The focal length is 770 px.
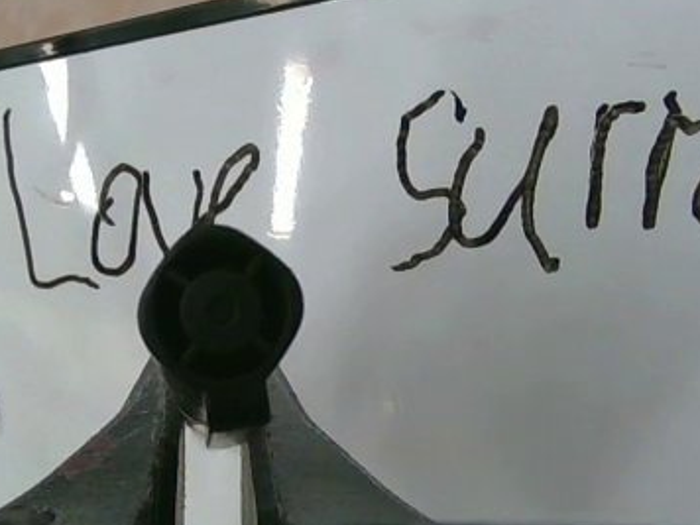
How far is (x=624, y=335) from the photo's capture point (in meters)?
0.180

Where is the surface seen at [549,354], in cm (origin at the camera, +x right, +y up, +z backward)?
(4.5, -2.1, -18.6)

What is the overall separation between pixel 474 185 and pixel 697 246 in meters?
0.047

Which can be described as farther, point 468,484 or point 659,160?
point 468,484

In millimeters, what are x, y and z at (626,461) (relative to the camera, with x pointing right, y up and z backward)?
(63, -46, -188)

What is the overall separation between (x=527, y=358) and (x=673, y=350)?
0.030 m

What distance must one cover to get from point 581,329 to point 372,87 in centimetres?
7.2

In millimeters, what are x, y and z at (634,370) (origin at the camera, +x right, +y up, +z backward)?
(63, -24, -182)

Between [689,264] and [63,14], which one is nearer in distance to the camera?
[689,264]

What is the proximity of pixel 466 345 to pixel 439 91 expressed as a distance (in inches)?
2.38

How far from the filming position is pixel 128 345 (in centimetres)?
22.1

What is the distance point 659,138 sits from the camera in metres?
0.167

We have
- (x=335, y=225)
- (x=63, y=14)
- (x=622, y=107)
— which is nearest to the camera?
(x=622, y=107)

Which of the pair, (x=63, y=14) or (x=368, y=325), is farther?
(x=63, y=14)

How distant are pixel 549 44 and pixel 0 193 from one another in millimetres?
158

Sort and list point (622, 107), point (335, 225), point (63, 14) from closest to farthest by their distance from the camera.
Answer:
point (622, 107) < point (335, 225) < point (63, 14)

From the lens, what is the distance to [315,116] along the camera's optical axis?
18.7 centimetres

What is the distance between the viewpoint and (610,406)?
0.186m

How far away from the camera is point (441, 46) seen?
17.4cm

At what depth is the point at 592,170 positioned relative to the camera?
17.2 cm

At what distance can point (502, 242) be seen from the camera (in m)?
0.182

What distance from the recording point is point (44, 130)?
0.211 metres

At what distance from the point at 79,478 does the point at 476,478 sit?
0.136 metres
